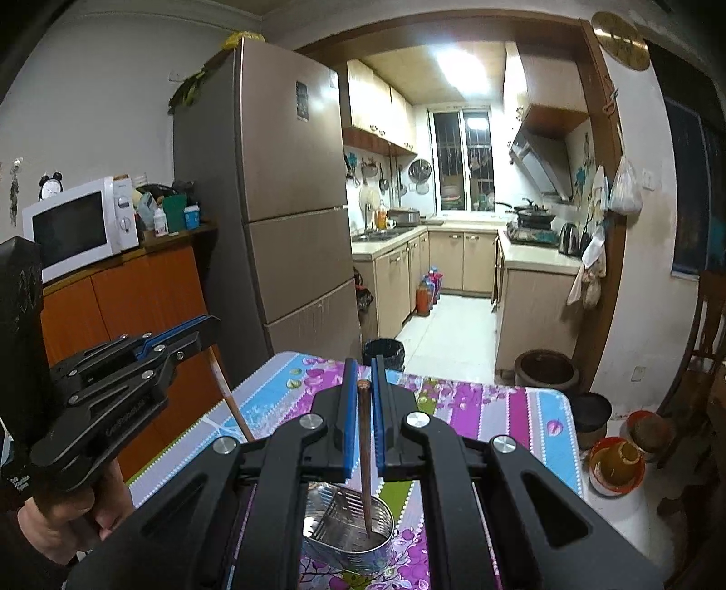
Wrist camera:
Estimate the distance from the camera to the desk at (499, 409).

0.50 metres

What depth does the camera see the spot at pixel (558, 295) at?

1.28 metres

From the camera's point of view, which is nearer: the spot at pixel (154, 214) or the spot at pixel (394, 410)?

the spot at pixel (394, 410)

